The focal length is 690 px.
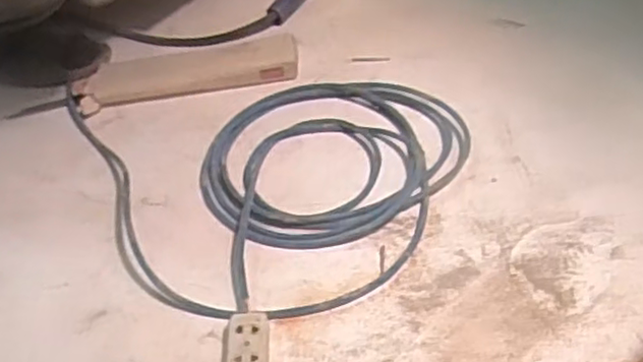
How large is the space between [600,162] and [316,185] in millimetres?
383

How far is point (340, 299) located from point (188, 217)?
0.23 meters

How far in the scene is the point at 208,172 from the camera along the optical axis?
931mm

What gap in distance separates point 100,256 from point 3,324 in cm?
12.9

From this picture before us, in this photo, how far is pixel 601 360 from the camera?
0.70 metres

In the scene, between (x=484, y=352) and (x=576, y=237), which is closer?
(x=484, y=352)

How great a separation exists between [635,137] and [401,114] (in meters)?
0.32

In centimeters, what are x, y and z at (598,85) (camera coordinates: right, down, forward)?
(43.5, -14.9, 107.9)

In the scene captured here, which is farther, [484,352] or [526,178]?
[526,178]

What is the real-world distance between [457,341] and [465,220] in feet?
0.57

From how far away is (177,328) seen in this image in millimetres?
758

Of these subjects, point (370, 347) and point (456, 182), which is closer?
point (370, 347)

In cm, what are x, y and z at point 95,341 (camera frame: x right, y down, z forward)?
(-24.7, 17.5, 75.0)

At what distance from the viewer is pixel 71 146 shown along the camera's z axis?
983mm

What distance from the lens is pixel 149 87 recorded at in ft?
3.50

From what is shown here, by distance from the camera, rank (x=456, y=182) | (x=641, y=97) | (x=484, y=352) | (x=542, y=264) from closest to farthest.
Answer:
(x=484, y=352) → (x=542, y=264) → (x=456, y=182) → (x=641, y=97)

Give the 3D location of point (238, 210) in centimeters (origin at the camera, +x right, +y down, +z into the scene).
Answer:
(-10.5, 3.8, 87.2)

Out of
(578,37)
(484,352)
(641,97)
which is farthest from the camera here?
(578,37)

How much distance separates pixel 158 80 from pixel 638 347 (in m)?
0.76

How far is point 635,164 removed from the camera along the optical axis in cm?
90.5

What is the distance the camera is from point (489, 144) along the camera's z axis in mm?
929

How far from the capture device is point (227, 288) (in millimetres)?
790

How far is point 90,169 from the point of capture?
0.94 metres
